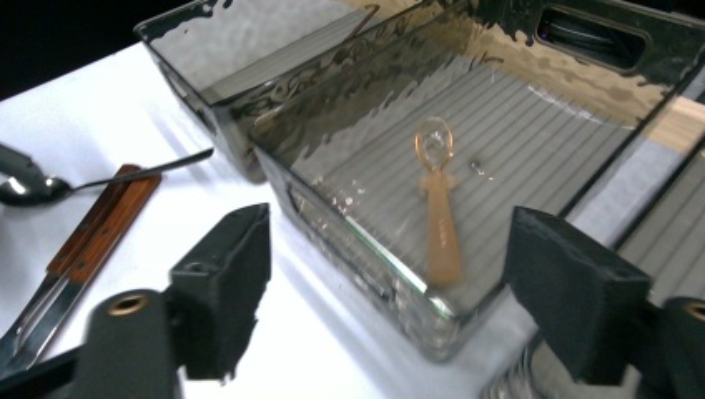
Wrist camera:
A straight line from the surface at 261,173 to the surface at 511,110 would be 21 centimetres long.
In terms of distance to the camera, between the surface at 60,87 and the surface at 441,123 the larger belongs to the surface at 60,87.
The camera sees the surface at 511,110 at a depth of 30 centimetres.
The depth of the surface at 261,173 is 28 centimetres.
The estimated depth of the surface at 476,311 from the camera is 13 centimetres.
